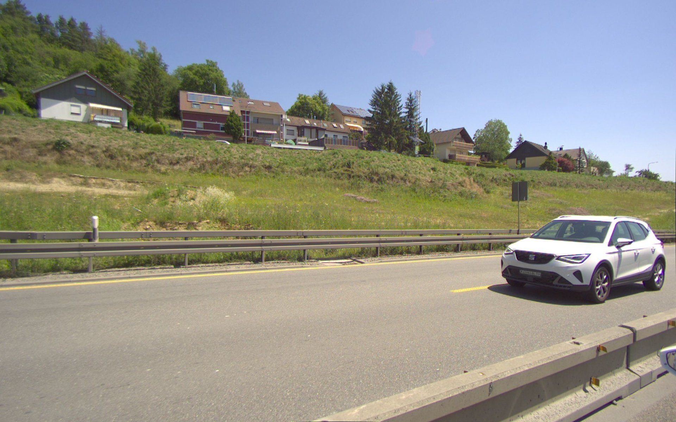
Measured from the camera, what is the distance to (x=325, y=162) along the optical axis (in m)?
44.3

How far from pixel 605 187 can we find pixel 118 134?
3307 inches

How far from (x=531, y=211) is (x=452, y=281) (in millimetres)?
34033

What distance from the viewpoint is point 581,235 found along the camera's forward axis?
698 centimetres

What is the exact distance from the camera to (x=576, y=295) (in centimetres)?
653

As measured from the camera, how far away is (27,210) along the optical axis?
40.8 ft

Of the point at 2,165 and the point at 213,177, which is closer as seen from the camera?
the point at 2,165

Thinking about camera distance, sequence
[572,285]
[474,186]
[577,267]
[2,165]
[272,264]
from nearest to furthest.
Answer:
1. [577,267]
2. [572,285]
3. [272,264]
4. [2,165]
5. [474,186]

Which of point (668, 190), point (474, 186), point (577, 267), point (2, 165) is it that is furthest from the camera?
point (668, 190)

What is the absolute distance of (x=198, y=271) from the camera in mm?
8088

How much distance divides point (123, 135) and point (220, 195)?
28.3m

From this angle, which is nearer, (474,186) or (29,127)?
(29,127)

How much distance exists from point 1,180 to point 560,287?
35.2 meters

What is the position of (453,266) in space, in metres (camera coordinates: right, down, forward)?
(3.14, 1.42, 9.64)

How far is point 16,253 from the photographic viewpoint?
22.7ft

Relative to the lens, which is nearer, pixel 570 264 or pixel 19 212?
pixel 570 264

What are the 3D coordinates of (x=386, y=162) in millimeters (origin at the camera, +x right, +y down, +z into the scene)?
(5780, -6197, 44176)

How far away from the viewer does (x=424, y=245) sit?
1316 centimetres

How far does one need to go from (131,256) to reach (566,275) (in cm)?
955

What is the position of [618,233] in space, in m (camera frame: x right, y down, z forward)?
(5.58, 0.39, 6.96)

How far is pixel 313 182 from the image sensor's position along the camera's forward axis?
126 feet

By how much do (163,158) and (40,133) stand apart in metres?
10.3

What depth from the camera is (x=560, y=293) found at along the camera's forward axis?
6.64 meters
